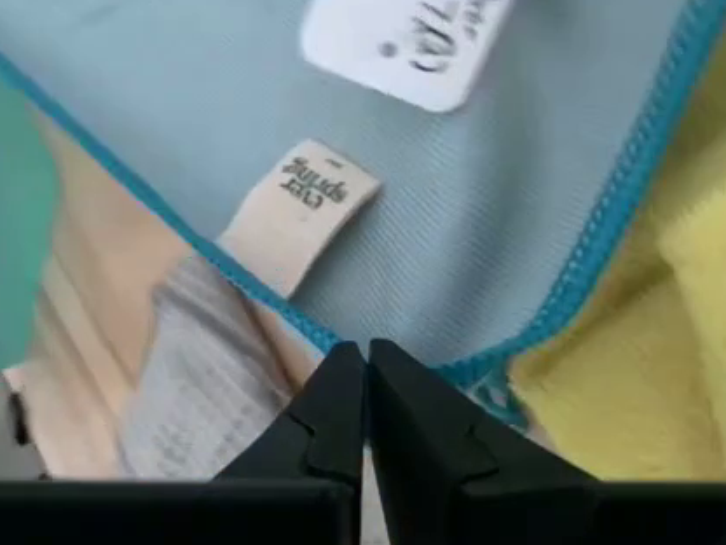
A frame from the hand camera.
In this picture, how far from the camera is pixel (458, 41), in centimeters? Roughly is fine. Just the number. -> 14
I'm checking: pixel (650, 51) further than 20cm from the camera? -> no
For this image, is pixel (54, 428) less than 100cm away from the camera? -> yes
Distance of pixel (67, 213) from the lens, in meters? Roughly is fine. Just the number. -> 0.37
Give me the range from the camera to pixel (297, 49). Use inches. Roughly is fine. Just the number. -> 7
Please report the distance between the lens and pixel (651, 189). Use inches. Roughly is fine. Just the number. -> 5
